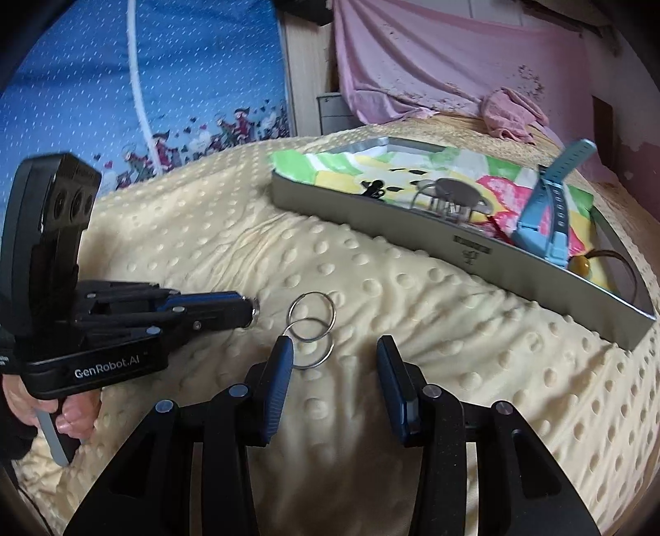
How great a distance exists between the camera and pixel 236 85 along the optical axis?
74.4 centimetres

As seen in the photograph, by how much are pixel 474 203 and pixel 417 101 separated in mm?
1240

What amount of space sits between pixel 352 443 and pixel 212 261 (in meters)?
0.147

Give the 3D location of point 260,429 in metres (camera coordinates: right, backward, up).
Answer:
(-0.022, -0.065, -0.046)

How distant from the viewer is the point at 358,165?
307 millimetres

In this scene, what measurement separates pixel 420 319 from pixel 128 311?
175mm

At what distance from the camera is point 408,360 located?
0.106m

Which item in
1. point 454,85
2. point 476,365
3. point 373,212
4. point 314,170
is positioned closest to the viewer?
point 476,365

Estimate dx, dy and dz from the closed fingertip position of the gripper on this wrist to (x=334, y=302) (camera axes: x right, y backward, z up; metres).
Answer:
(0.000, -0.009, 0.024)

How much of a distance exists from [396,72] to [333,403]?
5.183ft

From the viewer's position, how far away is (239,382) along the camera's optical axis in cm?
10.7

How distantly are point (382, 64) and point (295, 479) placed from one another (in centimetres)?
166.1

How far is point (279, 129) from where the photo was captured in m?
1.027

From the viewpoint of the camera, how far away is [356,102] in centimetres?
113.2

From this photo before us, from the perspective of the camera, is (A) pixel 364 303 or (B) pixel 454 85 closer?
(A) pixel 364 303

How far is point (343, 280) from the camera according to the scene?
147mm

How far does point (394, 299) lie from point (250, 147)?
1.211 feet

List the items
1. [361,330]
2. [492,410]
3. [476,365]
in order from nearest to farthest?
[492,410] → [476,365] → [361,330]

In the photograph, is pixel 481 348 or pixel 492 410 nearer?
pixel 492 410

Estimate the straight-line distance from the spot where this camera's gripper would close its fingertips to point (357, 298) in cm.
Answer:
3.0

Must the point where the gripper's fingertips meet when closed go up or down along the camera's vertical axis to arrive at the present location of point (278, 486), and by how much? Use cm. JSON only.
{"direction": "down", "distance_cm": 3.9}

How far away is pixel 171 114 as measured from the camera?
59.5cm

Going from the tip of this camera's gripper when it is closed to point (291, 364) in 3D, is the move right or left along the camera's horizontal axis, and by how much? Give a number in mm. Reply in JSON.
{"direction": "left", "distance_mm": 19}

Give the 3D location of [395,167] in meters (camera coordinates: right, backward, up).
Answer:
(0.086, -0.314, 0.150)

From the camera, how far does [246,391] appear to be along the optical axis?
7.6cm

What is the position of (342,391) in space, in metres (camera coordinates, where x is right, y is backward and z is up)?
(0.004, -0.099, -0.047)

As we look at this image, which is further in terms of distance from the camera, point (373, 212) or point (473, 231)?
point (373, 212)
